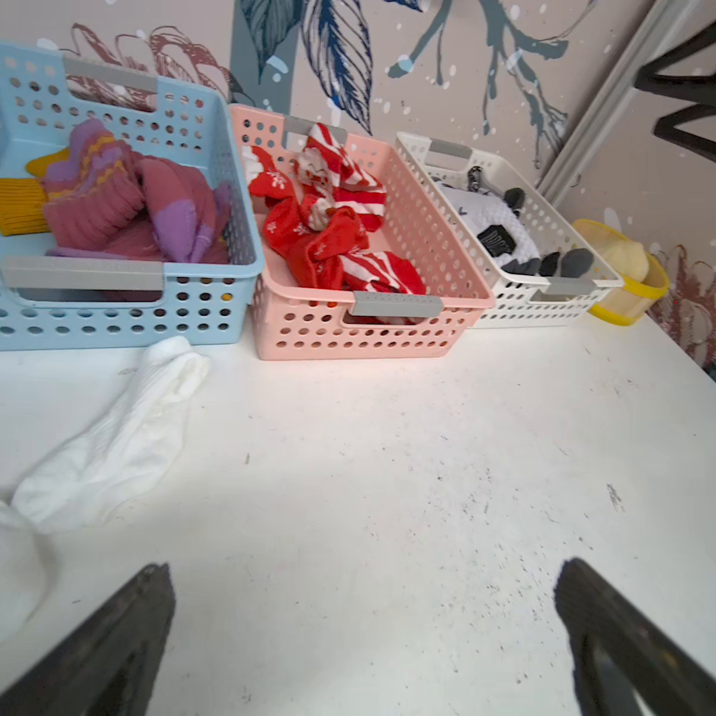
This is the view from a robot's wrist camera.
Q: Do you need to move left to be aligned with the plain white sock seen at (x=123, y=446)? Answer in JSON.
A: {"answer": true}
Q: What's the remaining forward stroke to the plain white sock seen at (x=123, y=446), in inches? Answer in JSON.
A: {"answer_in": 5.0}
